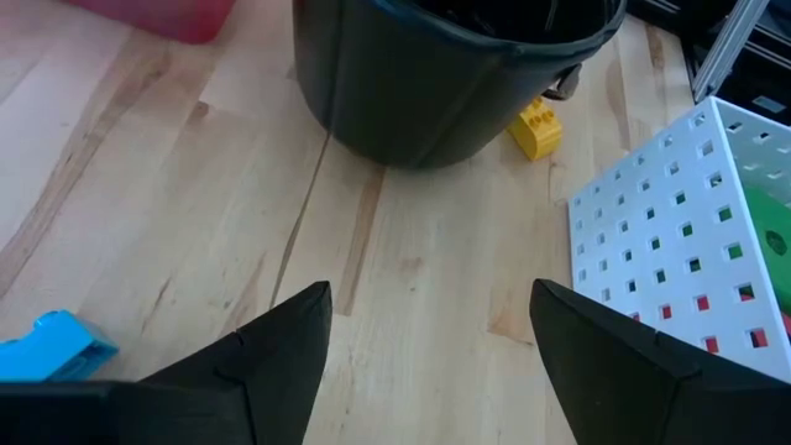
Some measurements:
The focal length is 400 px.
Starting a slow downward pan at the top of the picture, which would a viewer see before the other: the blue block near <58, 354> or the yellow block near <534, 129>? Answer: the yellow block
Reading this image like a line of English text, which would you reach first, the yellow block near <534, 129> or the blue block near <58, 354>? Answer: the blue block
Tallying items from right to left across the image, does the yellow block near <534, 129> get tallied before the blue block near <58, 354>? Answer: yes
